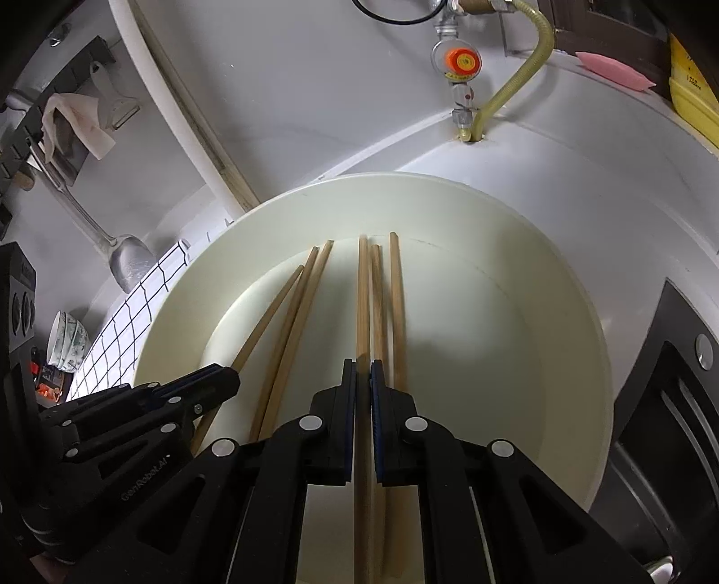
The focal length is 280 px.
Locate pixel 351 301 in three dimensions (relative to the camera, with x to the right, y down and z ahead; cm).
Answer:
(-0.7, -0.3, 19.5)

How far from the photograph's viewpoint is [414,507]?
0.11 m

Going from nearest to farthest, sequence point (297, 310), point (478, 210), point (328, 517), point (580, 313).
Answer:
point (580, 313), point (328, 517), point (478, 210), point (297, 310)

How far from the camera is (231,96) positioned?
0.17 meters

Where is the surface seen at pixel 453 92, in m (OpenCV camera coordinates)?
(0.106, -0.246, 0.235)

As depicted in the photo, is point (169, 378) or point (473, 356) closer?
point (473, 356)

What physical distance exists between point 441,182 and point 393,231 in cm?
6.2

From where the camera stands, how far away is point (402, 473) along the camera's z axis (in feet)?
0.22

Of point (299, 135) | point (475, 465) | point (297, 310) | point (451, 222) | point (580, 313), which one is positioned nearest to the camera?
point (475, 465)

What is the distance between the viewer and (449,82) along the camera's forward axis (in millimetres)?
233

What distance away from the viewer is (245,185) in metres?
0.23

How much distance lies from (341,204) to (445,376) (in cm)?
14.5

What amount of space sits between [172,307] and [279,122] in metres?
0.19

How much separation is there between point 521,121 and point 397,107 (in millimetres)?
161

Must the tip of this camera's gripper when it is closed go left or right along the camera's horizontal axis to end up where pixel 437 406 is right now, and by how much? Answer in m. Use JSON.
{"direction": "right", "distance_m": 0.043}

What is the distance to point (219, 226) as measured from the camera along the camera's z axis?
0.34m

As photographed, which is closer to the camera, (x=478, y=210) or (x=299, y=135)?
(x=478, y=210)

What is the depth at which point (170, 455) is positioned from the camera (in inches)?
2.90

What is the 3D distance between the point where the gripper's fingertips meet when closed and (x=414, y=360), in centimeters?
4.6

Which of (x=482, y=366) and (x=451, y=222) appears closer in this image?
(x=482, y=366)

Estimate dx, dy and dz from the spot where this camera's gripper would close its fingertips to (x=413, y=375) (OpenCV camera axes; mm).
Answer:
(30, 5, 29)

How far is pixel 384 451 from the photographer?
72 millimetres

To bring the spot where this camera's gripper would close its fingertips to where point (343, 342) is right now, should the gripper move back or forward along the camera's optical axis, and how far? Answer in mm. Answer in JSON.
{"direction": "forward", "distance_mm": 51}

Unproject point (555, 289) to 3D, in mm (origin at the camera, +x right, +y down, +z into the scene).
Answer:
(101, -9, 118)

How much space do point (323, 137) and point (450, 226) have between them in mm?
170

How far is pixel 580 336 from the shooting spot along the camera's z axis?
0.10 m

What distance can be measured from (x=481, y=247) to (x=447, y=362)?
79 millimetres
